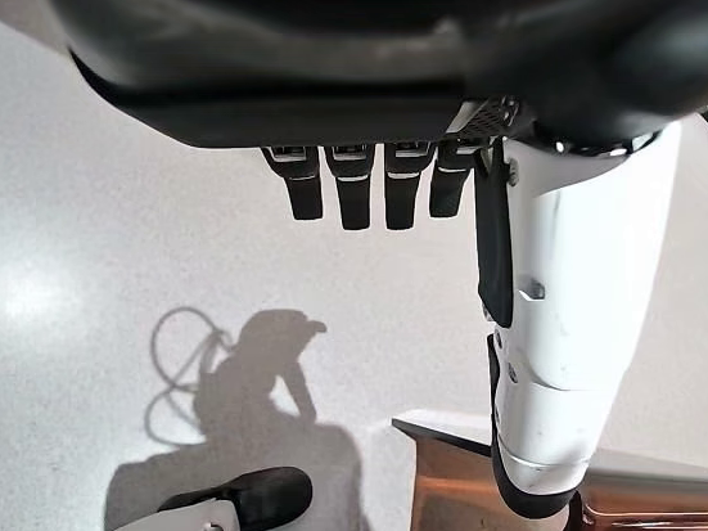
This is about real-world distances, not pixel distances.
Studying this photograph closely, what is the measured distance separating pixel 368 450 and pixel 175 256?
0.409 m

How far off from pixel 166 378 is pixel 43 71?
0.562m

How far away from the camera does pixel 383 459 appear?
616 mm

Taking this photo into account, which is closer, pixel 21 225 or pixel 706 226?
pixel 21 225

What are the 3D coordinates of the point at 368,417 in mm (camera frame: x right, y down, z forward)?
(23, 228, 634)

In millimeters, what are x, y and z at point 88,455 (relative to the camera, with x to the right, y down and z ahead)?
(-320, 229, 529)

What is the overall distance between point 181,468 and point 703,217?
4.363ft

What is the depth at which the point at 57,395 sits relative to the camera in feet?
1.786

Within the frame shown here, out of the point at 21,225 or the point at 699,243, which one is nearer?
the point at 21,225

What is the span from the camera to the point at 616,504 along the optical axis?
0.968 ft

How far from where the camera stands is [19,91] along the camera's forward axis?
0.688m

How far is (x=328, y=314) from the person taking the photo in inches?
26.88

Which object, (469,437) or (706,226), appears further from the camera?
(706,226)

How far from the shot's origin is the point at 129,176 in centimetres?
68.3

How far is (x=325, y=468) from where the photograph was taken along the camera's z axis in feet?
1.940

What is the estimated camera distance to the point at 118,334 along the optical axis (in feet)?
1.931

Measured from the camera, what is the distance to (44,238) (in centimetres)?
61.2

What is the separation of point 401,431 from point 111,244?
51.4 cm

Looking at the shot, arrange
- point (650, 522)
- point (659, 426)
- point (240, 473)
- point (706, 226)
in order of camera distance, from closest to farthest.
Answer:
point (650, 522), point (240, 473), point (659, 426), point (706, 226)

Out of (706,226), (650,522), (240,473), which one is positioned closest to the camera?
(650,522)

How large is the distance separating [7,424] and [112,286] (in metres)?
0.196

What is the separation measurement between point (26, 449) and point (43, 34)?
678 millimetres

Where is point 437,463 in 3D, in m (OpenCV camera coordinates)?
(0.126, 0.296, 0.628)
